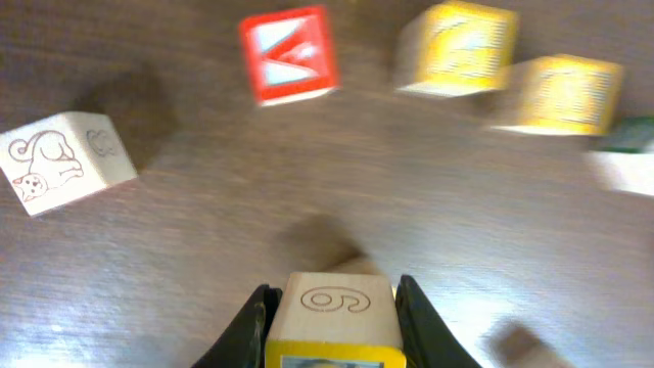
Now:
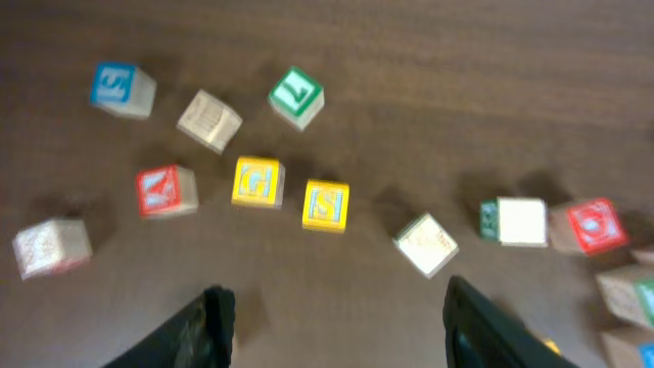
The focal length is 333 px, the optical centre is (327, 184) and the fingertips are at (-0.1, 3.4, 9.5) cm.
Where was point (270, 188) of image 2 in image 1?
[498, 60]
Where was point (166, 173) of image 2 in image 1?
[304, 22]
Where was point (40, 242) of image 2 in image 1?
[47, 155]
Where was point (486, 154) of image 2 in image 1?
out of view
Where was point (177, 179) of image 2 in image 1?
[329, 37]
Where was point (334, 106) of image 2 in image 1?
out of view
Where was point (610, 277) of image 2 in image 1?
out of view
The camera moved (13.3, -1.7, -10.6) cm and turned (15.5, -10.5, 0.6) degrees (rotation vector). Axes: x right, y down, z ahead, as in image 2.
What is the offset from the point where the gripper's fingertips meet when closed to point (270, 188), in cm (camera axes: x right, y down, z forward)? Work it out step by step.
Match in image 1: (498, 60)
Lens distortion: small
With the camera's turn undone = (498, 60) rotated by (-15.5, 10.5, -0.6) degrees = (568, 145)
Shift in x = 568 - 270 = 298 px
Pixels from centre = 568 - 327 = 241 px
Depth = (focal length · move right - pixels from centre · move ahead) / shift = (333 · 13.3 - 241 · (-10.6)) / 298 = (4428.9 - (-2554.6)) / 298 = 6983.5 / 298 = 23.4 cm
Right of the camera = (x - centre x) · depth / focal length = (270 - 327) · 23.4 / 333 = -4.0 cm
Down from the camera = (y - centre y) · depth / focal length = (188 - 184) · 23.4 / 333 = 0.3 cm
From the fingertips = (right, down, depth) - fingertips = (-4.0, 0.3, 23.4) - (-0.1, 3.4, 9.5) = (-3.9, -3.1, 13.9) cm
If I closed now, would that point be between the fingertips? no
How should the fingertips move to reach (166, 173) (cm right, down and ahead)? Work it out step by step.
Match in image 1: (304, 22)
Lens distortion: small
With the camera's turn undone = (304, 22) rotated by (-15.5, 10.5, -0.6) degrees = (364, 122)
Shift in x = 364 - 166 = 198 px
Pixels from centre = 364 - 327 = 37 px
Depth = (focal length · move right - pixels from centre · move ahead) / shift = (333 · 13.3 - 37 · (-10.6)) / 198 = (4428.9 - (-392.2)) / 198 = 4821.1 / 198 = 24.3 cm
Right of the camera = (x - centre x) · depth / focal length = (166 - 327) · 24.3 / 333 = -11.7 cm
Down from the camera = (y - centre y) · depth / focal length = (173 - 184) · 24.3 / 333 = -0.8 cm
From the fingertips = (right, down, depth) - fingertips = (-11.7, -0.8, 24.3) - (-0.1, 3.4, 9.5) = (-11.6, -4.2, 14.8) cm
If I closed now, would that point be between the fingertips? no
